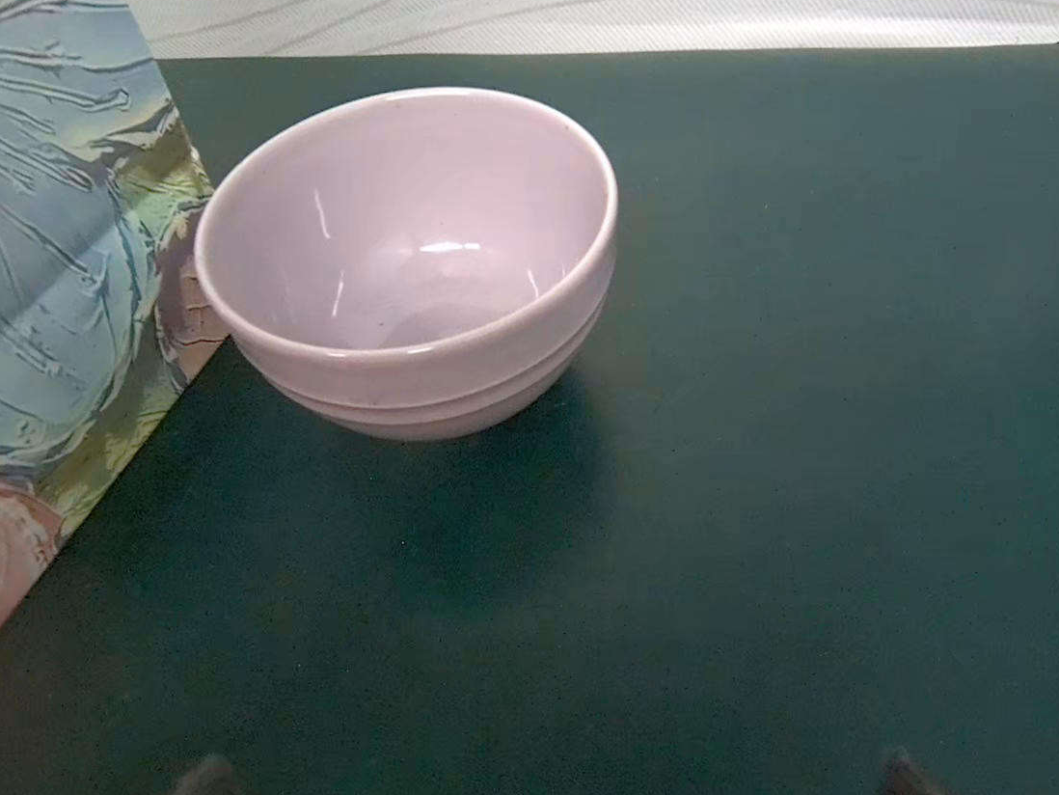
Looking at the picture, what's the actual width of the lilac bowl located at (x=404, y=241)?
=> ~10.9 cm
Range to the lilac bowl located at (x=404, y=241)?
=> ~23.9 cm
